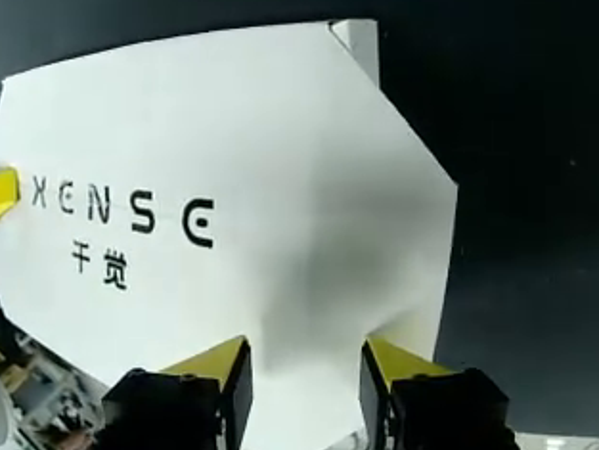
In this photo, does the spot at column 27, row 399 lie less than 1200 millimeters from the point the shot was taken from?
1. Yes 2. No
2
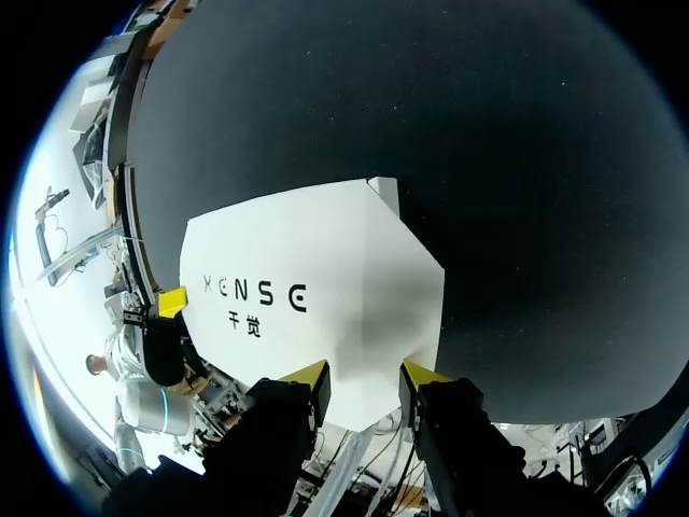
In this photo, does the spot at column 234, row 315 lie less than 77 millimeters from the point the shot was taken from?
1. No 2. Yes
1
